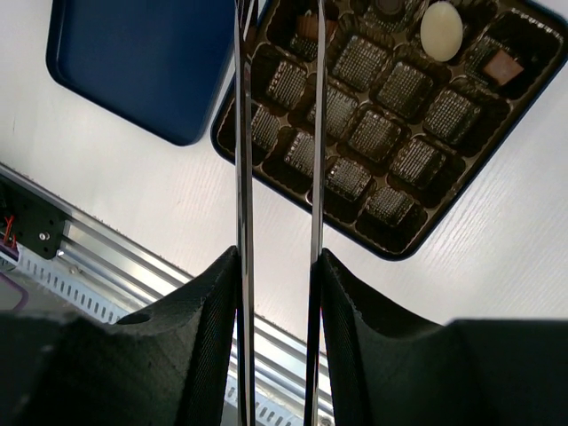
Does the chocolate at x=501, y=67 fit in 30 mm of space side to side? Write 1 for yes and 0 for no.
Answer: 1
Could you figure out which of the chocolate at x=501, y=67 and the blue lid at x=146, y=59 is farther away?
Answer: The blue lid, I'd say.
Give an estimate of the distance between the blue lid at x=146, y=59 and the chocolate at x=501, y=67. (Unit: millimeters)
Answer: Just about 297 mm.
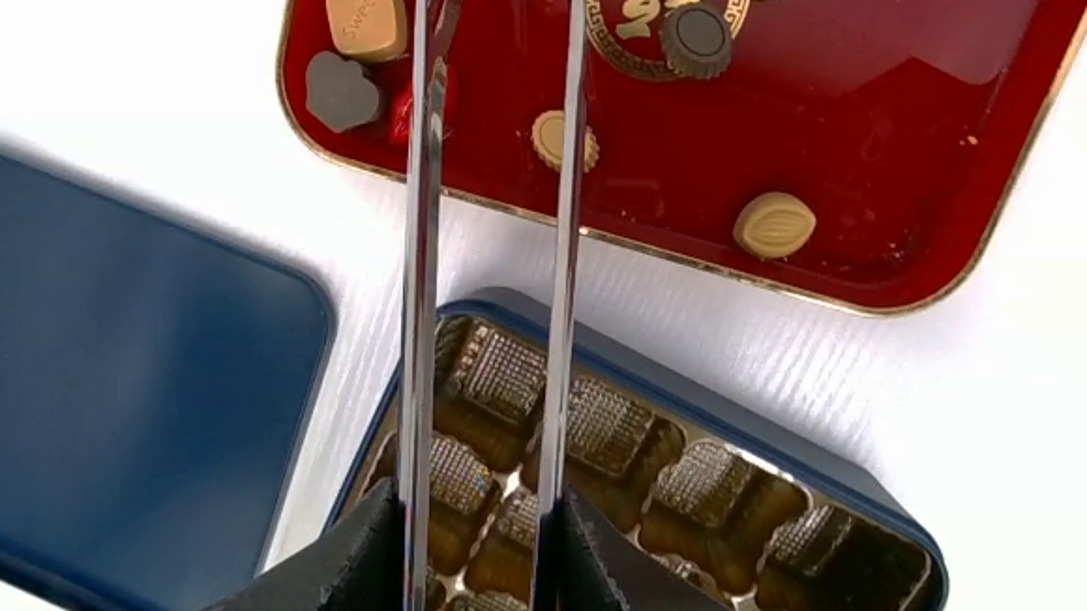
Could you figure out which of the blue lid at x=105, y=370 and the chocolate at x=698, y=40 is farther away?
Answer: The blue lid, I'd say.
Give an estimate of the distance between the blue lid at x=105, y=370 and the red tray at x=885, y=92. (Unit: millimeters)
Answer: Just about 313 mm.
